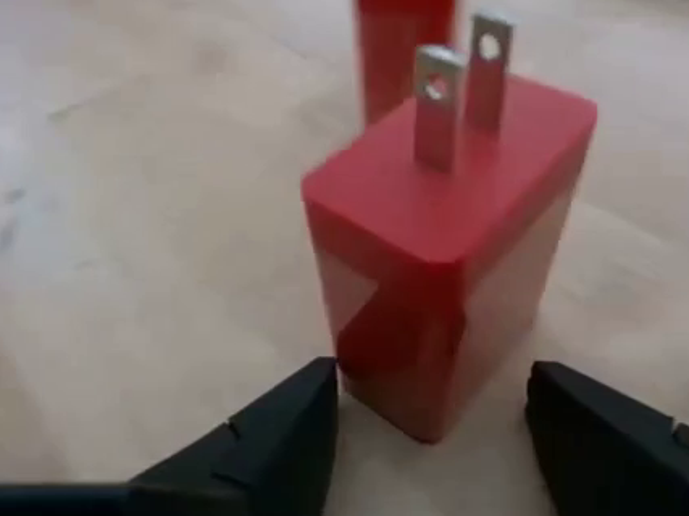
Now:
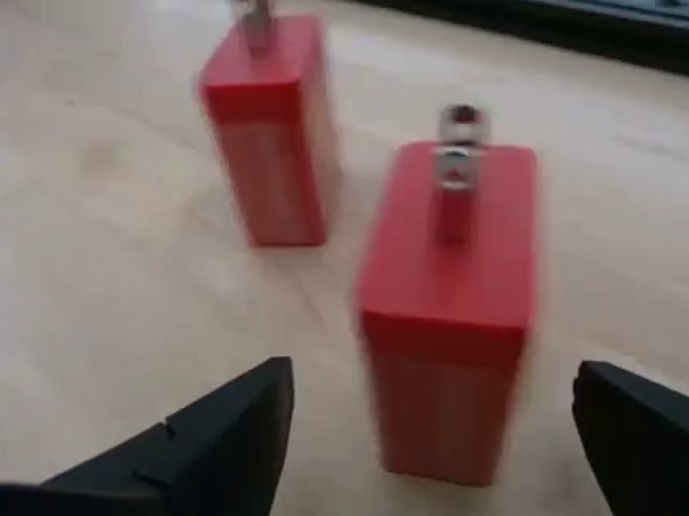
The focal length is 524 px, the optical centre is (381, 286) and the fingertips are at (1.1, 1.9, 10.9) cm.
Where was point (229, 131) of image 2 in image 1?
[372, 21]
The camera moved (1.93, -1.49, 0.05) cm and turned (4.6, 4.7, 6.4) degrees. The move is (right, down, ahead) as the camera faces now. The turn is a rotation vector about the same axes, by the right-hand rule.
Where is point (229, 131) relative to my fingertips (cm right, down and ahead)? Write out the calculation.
In image 1: (372, 21)
Lens distortion: small
With the camera's turn undone = (372, 21) rotated by (-4.6, -4.7, -6.4) degrees = (304, 75)
Shift in x = 304 - 229 = 75 px
Pixels from centre = 304 - 381 = -77 px
Depth = (focal length * move right - pixels from centre * move ahead) / shift = (524 * 1.93 - (-77) * 0.05) / 75 = (1011.32 - (-3.85)) / 75 = 1015.17 / 75 = 13.5 cm
Right of the camera = (x - centre x) * depth / focal length = (229 - 381) * 13.5 / 524 = -3.9 cm
Down from the camera = (y - centre y) * depth / focal length = (131 - 286) * 13.5 / 524 = -4.0 cm
From the fingertips = (right, down, depth) - fingertips = (-3.9, -4.0, 13.5) - (1.1, 1.9, 10.9) = (-5.0, -5.9, 2.6) cm
Would closing now pinch that exact spot? no
